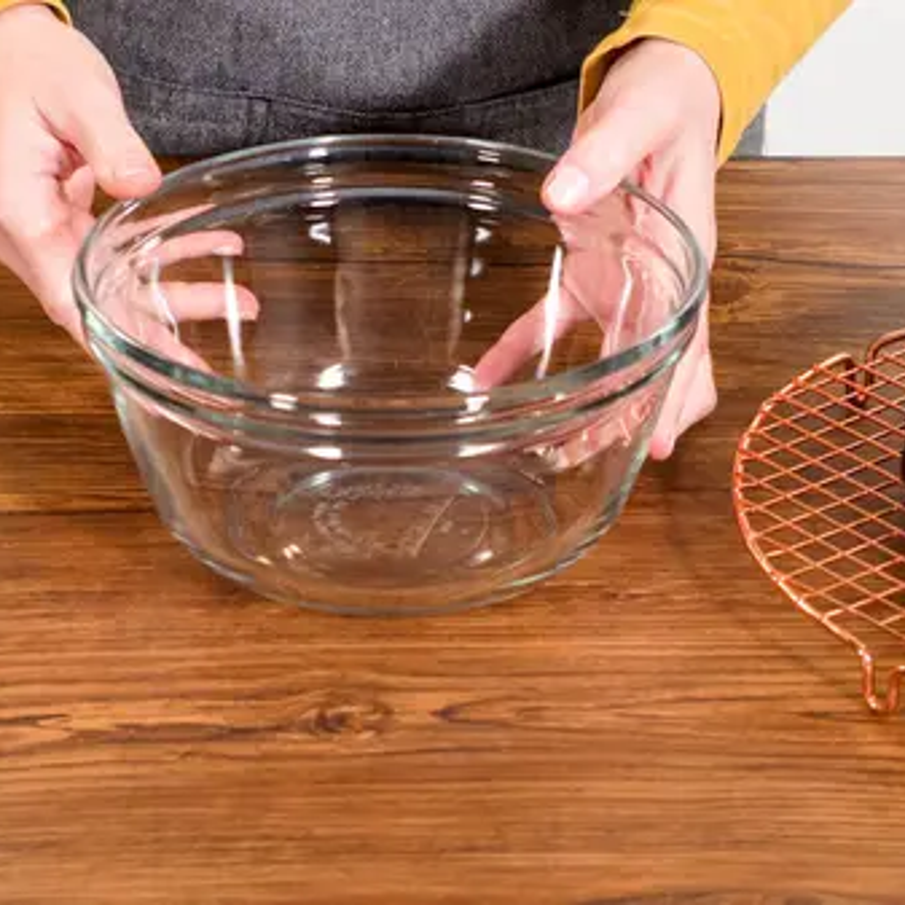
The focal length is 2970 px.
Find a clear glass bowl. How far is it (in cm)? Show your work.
Position in the image: (388, 363)
Endpoints: (92, 353), (672, 374)
Span in the image = sqrt((672 - 92)^2 + (374 - 353)^2) = 580 px
Actual span ≈ 21.3 cm
Depth = focal length * actual span / span in the image = 2970 * 21.3 / 580 = 109.1 cm
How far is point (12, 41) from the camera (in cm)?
117.9
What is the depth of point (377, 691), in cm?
99.0
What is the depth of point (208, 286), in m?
1.129
